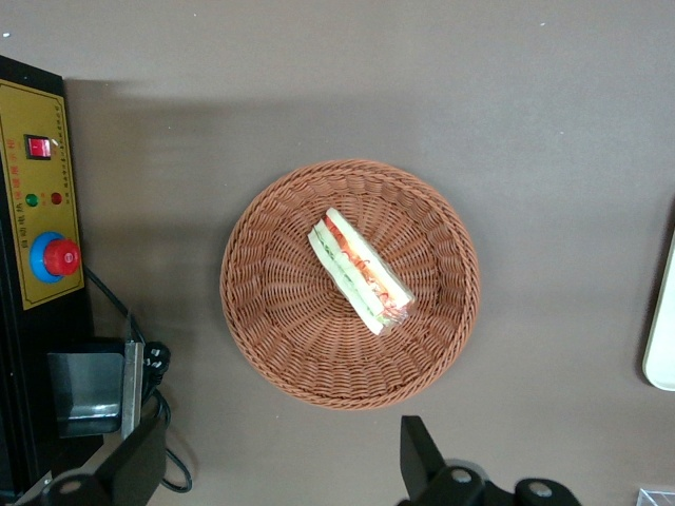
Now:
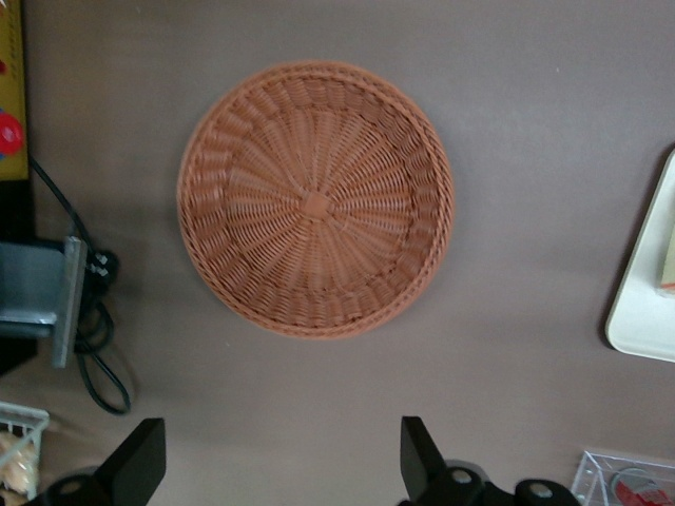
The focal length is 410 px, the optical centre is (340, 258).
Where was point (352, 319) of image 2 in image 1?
[394, 387]
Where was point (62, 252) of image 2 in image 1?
[122, 355]
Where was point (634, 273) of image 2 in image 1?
[665, 310]
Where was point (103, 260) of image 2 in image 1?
[157, 353]
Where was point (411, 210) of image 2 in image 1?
[438, 277]
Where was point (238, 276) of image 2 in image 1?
[282, 356]
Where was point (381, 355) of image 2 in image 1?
[424, 413]
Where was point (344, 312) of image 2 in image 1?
[385, 380]
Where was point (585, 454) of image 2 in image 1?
[641, 492]
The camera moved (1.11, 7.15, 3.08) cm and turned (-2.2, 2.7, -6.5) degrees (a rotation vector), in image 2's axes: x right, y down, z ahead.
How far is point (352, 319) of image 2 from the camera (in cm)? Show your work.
In image 1: (394, 387)
Lens distortion: small
Corrected for the turn = (394, 387) rotated by (2.2, -2.7, 6.5) degrees = (360, 374)
Parallax in y = 374 - 319 = 55 px
Pixels from centre = 374 - 258 = 116 px
Depth = (focal length · move down - pixels from centre · move ahead) / parallax = (410 · 7.15 - 116 · 3.08) / 55 = (2931.5 - 357.28) / 55 = 2574.22 / 55 = 46.8 cm
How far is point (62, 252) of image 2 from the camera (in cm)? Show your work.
In image 1: (122, 355)
Lens distortion: small
Corrected for the turn = (122, 355) rotated by (2.2, -2.7, 6.5) degrees = (89, 314)
Parallax in y = 314 - 252 = 62 px
Pixels from centre = 314 - 258 = 56 px
Depth = (focal length · move down - pixels from centre · move ahead) / parallax = (410 · 7.15 - 56 · 3.08) / 62 = (2931.5 - 172.48) / 62 = 2759.02 / 62 = 44.5 cm
